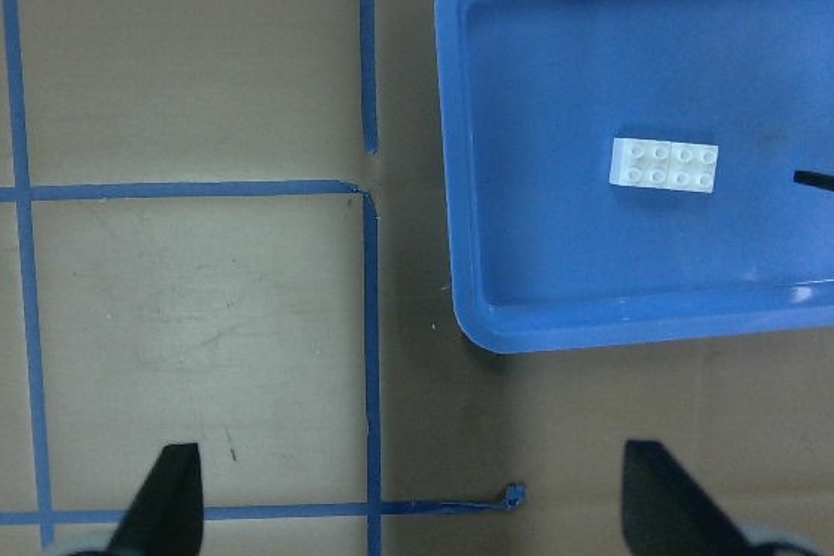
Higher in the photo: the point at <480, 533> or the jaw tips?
the jaw tips
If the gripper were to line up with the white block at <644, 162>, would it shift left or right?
right
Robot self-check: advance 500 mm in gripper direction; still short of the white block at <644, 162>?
no
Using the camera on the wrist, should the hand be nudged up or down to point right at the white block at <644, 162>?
up
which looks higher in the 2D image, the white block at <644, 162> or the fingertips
the white block at <644, 162>
